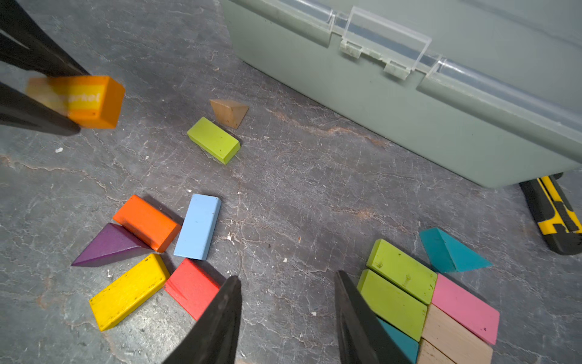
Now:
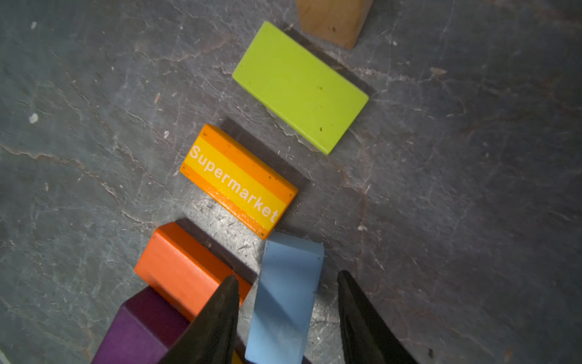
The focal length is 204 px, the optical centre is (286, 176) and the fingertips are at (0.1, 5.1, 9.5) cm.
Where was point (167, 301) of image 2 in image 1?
[131, 231]
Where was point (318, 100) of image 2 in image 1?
[220, 141]
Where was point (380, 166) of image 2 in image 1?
[247, 168]
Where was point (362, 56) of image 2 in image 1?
[240, 131]
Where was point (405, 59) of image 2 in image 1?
[255, 133]
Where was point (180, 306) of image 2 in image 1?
[138, 232]
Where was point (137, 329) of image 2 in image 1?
[115, 236]
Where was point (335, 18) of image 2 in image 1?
[227, 117]
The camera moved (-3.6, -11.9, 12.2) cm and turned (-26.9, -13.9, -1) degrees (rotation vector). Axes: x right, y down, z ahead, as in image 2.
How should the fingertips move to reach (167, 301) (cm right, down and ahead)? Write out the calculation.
In image 1: (131, 231)
Lens distortion: small
With the camera's turn undone = (131, 231) rotated by (26.9, 13.9, 1) degrees = (199, 130)
Parallax in y = 130 - 301 = -171 px
Pixels from centre = 130 - 176 = -46 px
Depth = (focal length · move down - pixels from centre · move ahead) / parallax = (204 · (-11.9) - (-46) · 12.2) / (-171) = (-2427.6 - (-561.2)) / (-171) = -1866.4 / (-171) = 10.9 cm
Right of the camera ≈ -6.3 cm
Down from the camera ≈ 6.2 cm
From the fingertips = (right, down, depth) - fingertips = (-6.3, 6.2, 10.9) - (0.1, 5.1, 9.5) = (-6.4, 1.1, 1.4) cm
Is that point where the fingertips would close? no
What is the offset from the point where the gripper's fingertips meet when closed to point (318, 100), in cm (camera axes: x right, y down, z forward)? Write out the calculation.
In image 1: (220, 141)
Lens distortion: small
With the camera's turn undone = (220, 141) rotated by (26.9, 13.9, 1) degrees = (266, 28)
Parallax in y = 28 - 100 = -72 px
Pixels from centre = 28 - 176 = -148 px
Depth = (focal length · move down - pixels from centre · move ahead) / parallax = (204 · (-11.9) - (-148) · 12.2) / (-72) = (-2427.6 - (-1805.6)) / (-72) = -622 / (-72) = 8.6 cm
Right of the camera ≈ 1.4 cm
Down from the camera ≈ -3.0 cm
From the fingertips = (right, down, depth) - fingertips = (1.4, -3.0, 8.6) - (0.1, 5.1, 9.5) = (1.3, -8.1, -0.9) cm
Is that point where the fingertips would close? no
